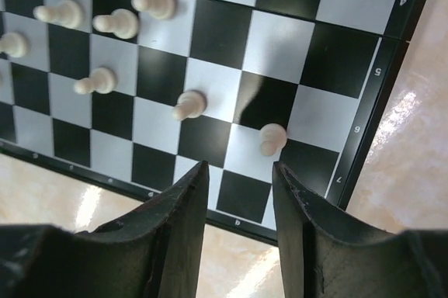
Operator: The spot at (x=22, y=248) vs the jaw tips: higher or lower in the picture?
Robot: lower
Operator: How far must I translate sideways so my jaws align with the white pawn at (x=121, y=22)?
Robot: 6.5 cm to the left
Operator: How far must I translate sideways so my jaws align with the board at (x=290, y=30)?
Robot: 2.5 cm to the right
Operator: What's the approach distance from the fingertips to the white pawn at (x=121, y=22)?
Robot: 6.9 cm
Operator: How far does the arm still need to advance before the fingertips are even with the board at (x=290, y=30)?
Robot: 5.6 cm
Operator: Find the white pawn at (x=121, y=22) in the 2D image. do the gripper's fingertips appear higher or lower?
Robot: lower
